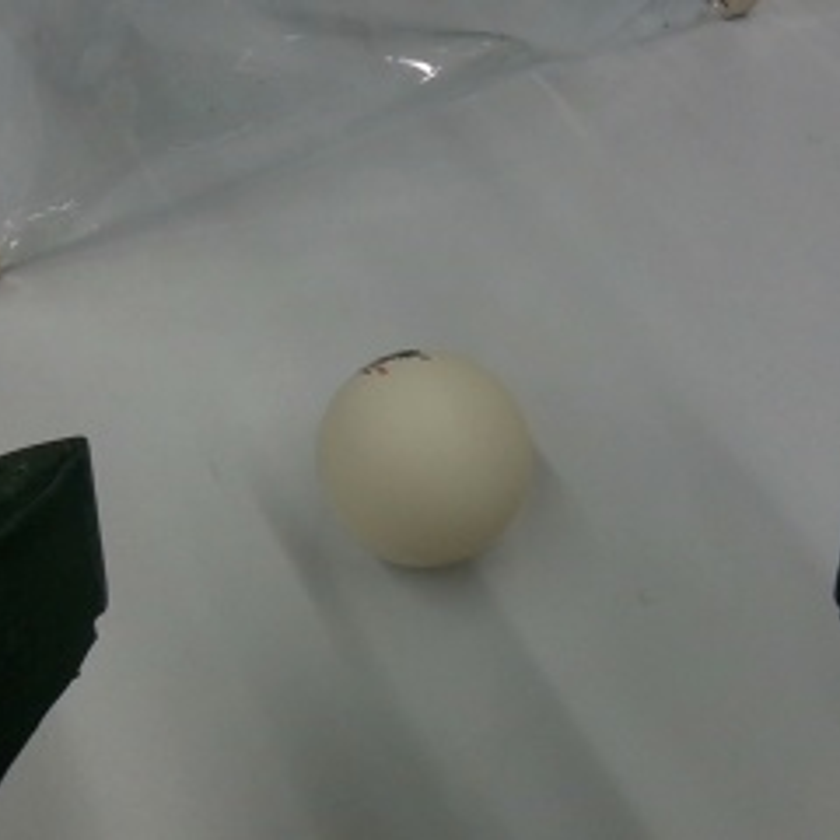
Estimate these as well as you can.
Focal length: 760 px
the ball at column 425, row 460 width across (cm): 3.9
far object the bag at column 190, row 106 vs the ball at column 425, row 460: bag
